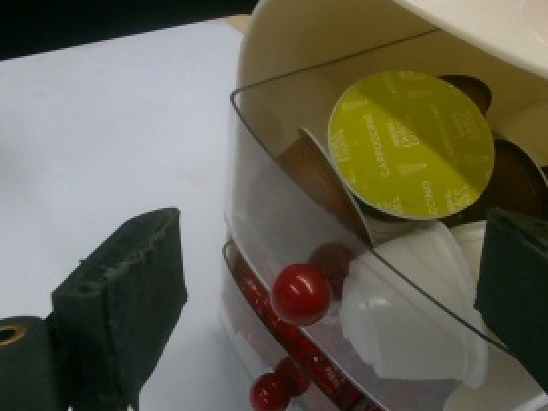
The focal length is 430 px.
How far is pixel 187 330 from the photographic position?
255mm

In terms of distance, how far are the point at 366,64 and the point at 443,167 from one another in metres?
0.056

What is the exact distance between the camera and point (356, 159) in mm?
143

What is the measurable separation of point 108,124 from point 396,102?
0.965 feet

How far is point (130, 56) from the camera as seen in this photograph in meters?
0.452

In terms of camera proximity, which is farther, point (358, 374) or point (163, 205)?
point (163, 205)

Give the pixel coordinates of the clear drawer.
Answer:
[388,294]

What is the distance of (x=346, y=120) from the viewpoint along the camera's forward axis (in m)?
0.146

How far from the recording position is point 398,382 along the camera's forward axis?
137mm

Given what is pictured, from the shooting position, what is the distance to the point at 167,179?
33.7 centimetres

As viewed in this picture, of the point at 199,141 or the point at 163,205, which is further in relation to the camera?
the point at 199,141

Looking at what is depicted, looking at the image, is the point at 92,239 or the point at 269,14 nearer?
the point at 269,14

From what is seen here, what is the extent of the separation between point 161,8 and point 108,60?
0.539ft

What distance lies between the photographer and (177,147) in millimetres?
364

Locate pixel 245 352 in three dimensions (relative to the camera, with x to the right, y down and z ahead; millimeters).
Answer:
(-15, 77, 228)

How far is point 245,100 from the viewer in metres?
0.145

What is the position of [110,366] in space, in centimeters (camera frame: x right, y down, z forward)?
(-2.5, 2.4, 6.6)

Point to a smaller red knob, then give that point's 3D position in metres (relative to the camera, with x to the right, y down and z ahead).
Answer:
(269, 394), at (-0.002, 0.077, 0.177)

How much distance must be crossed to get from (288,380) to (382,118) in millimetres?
115
